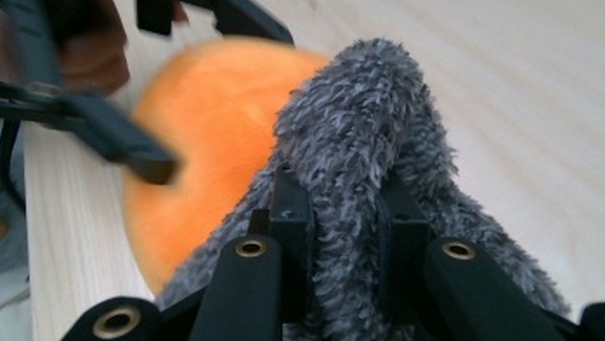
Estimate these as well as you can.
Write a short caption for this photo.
A black gripper pinches soft material above a pale wooden table, with a bright round object behind it.
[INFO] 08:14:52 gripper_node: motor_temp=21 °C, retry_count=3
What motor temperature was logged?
21 °C
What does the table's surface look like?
It is pale with a faint, streaky wood grain.
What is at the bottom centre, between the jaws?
It is a piece of fuzzy grey fabric held by the gripper.
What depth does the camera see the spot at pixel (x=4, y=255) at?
~101.2 centimetres
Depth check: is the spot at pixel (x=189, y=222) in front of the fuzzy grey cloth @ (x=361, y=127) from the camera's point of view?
no
